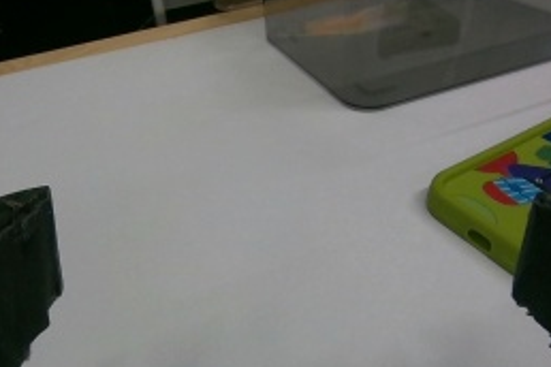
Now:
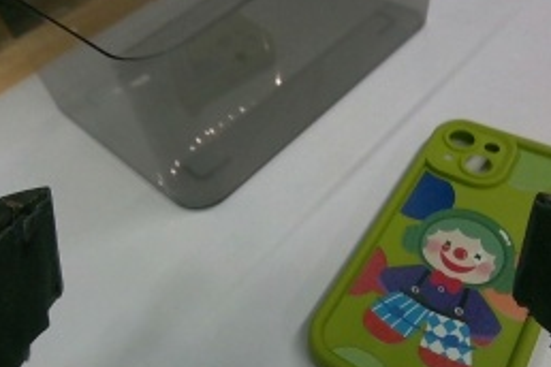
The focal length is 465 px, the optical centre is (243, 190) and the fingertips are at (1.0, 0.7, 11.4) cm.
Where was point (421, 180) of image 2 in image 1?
out of view
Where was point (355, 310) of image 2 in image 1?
[478, 179]
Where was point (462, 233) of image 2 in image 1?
out of view
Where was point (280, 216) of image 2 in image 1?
[428, 128]
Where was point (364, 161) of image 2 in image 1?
[517, 113]
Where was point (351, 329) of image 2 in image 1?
[470, 189]
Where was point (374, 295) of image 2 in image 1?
[499, 175]
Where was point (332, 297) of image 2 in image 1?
[458, 167]
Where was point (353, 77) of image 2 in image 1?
[526, 60]
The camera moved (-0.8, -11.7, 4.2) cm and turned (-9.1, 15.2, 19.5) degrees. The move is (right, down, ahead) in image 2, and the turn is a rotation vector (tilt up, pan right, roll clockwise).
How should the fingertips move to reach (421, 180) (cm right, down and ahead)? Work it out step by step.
In image 1: out of view, so can't triangulate
Depth by eye ≈ 22.5 cm
Right of the camera = (x − centre x) × depth ÷ focal length = (421 − 243) × 22.5 ÷ 465 = 8.6 cm
Down from the camera = (y − centre y) × depth ÷ focal length = (180 − 190) × 22.5 ÷ 465 = -0.5 cm
Offset = (right, down, depth) − fingertips = (8.6, -0.5, 22.5) − (1.0, 0.7, 11.4) = (7.6, -1.2, 11.1) cm
Between the fingers? no
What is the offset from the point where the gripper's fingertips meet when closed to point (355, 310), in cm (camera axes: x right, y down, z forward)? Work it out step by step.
In image 1: (478, 179)
Lens distortion: small
Without the rotation = (478, 179) rotated by (9.1, -15.2, -19.5) degrees = (317, 56)
Shift in y = 56 − 310 = -254 px
Pixels from centre = 56 − 190 = -134 px
Depth = (focal length × move down − pixels from centre × move ahead) ÷ shift = (465 × (-11.7) − (-134) × 4.2) ÷ (-254) = (-5440.5 − (-562.8)) ÷ (-254) = -4877.7 ÷ (-254) = 19.2 cm
Right of the camera = (x − centre x) × depth ÷ focal length = (355 − 243) × 19.2 ÷ 465 = 4.6 cm
Down from the camera = (y − centre y) × depth ÷ focal length = (310 − 190) × 19.2 ÷ 465 = 5.0 cm
Offset = (right, down, depth) − fingertips = (4.6, 5.0, 19.2) − (1.0, 0.7, 11.4) = (3.6, 4.3, 7.8) cm
Between the fingers? no
